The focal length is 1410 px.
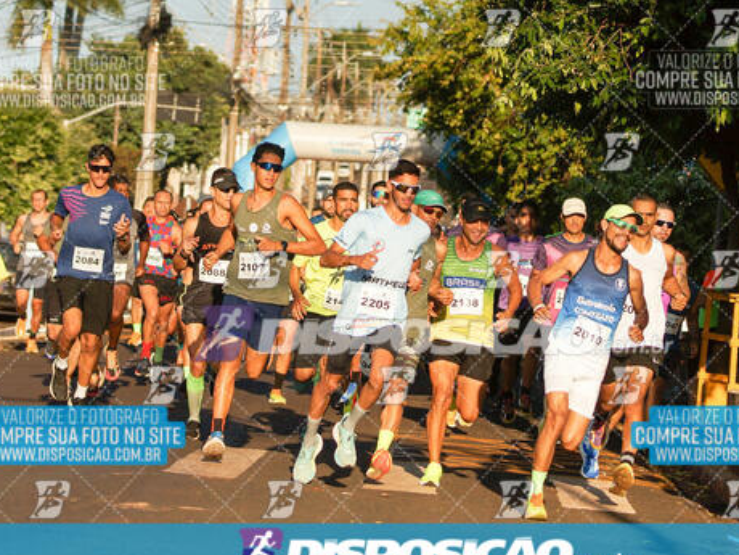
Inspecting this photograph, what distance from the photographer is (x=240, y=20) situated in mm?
44918

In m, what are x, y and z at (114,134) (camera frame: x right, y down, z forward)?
(-14.45, -8.11, 80.47)

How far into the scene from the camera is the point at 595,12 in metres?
13.9

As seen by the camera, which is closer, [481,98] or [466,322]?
[466,322]

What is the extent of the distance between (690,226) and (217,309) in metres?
13.5

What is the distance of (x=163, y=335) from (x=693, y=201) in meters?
10.8

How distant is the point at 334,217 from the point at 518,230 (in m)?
2.51

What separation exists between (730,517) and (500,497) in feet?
5.25

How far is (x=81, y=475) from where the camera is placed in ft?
30.2

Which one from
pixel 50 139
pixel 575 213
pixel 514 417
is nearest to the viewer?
pixel 575 213

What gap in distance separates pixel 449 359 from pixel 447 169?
2358 centimetres

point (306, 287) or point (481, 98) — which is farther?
point (481, 98)

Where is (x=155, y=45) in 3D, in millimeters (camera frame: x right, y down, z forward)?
(-5041, -5440, 33343)

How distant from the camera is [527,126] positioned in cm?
1624

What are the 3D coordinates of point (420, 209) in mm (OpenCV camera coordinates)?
(367, -489, 10211)

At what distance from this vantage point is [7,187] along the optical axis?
144ft

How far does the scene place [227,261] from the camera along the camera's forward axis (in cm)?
1209

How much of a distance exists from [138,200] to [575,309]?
2559 cm

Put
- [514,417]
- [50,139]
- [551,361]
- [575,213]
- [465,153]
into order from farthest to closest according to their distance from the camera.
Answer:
[50,139], [465,153], [514,417], [575,213], [551,361]

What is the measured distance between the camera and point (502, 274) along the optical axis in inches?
417

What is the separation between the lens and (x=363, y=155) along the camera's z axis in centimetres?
3092

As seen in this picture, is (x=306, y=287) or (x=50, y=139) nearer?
(x=306, y=287)

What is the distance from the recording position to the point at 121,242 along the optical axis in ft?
38.2
